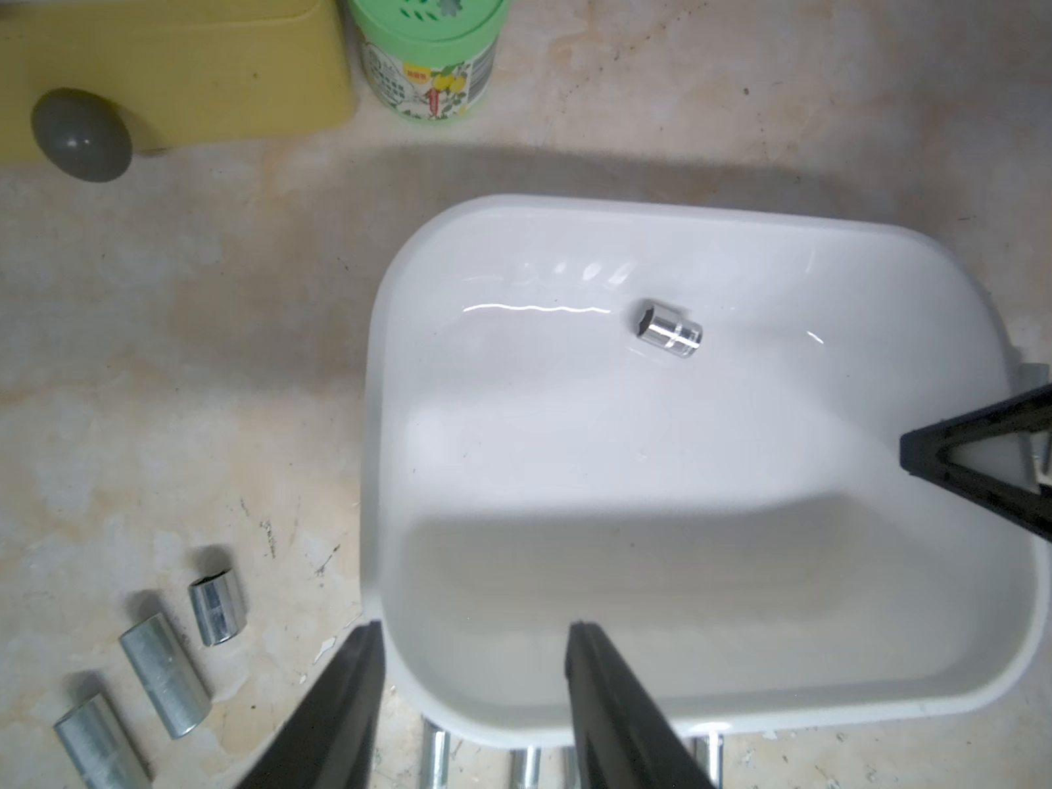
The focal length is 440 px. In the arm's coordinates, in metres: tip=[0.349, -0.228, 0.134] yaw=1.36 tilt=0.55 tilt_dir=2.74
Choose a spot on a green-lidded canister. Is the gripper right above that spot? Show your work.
Green-lidded canister: at (427, 42)
Going straight down, the gripper lands at: (460, 529)
Gap right in the picture ≈ -0.016 m
Gap up in the picture ≈ 0.179 m
Picture right, in the arm's axes = (cos(yaw), sin(yaw)) = (cos(1.36), sin(1.36)) = (0.209, 0.978)
Picture up, in the arm's axes = (-sin(yaw), cos(yaw)) = (-0.978, 0.209)
Move = gap right · picture right + gap up · picture up = -0.016 · (0.209, 0.978) + 0.179 · (-0.978, 0.209) = (-0.178, 0.022) m
Target = tip + move = (0.349, -0.228) + (-0.178, 0.022) = (0.171, -0.206) m
Distance to move = √((-0.178)² + 0.022²) = 0.179 m
Lined up (within 0.02 m)? 0.179 ≥ 0.02, so no
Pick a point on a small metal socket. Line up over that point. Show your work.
Small metal socket: at (668, 330)
Going straight down, the gripper lands at: (460, 529)
Gap right in the picture ≈ 0.100 m
Gap up in the picture ≈ 0.088 m
Picture right, in the arm's axes = (cos(yaw), sin(yaw)) = (cos(1.36), sin(1.36)) = (0.209, 0.978)
Picture up, in the arm's axes = (-sin(yaw), cos(yaw)) = (-0.978, 0.209)
Move = gap right · picture right + gap up · picture up = 0.100 · (0.209, 0.978) + 0.088 · (-0.978, 0.209) = (-0.065, 0.116) m
Target = tip + move = (0.349, -0.228) + (-0.065, 0.116) = (0.284, -0.112) m
Distance to move = √((-0.065)² + 0.116²) = 0.133 m
Lined up to begin with (within 0.02 m)? 0.133 ≥ 0.02, so no
